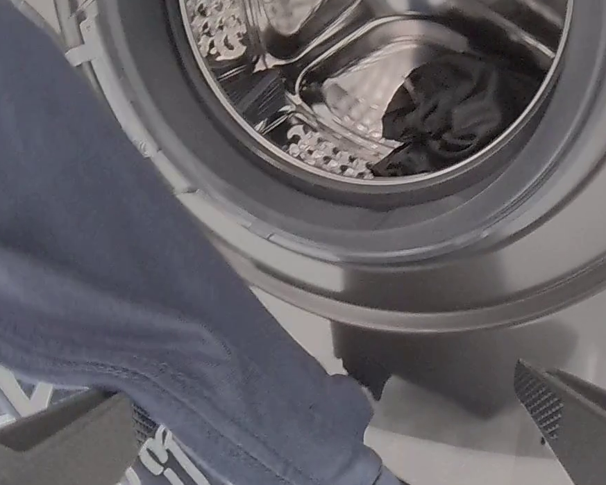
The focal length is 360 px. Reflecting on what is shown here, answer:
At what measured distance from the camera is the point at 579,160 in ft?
0.437

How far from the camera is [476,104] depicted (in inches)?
9.62

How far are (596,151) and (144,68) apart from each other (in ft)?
0.981

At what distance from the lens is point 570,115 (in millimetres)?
123

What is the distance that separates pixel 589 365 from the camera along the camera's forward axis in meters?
0.206

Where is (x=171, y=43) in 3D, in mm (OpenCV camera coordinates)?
(-116, -165, 269)

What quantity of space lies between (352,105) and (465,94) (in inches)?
9.85

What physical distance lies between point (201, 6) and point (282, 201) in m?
0.318

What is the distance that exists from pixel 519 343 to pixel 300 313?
0.596 feet

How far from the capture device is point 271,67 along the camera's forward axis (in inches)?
20.33

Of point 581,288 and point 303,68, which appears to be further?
point 303,68

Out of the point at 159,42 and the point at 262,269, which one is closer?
the point at 159,42

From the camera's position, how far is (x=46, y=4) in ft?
0.806

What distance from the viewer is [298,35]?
46.4cm

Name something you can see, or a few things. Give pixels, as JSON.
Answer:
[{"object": "shirt", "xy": [88, 234]}]

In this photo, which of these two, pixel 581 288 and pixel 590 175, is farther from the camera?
pixel 581 288

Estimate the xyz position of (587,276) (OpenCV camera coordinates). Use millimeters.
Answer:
(157, 24, 167)

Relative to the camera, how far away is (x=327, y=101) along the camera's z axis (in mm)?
512
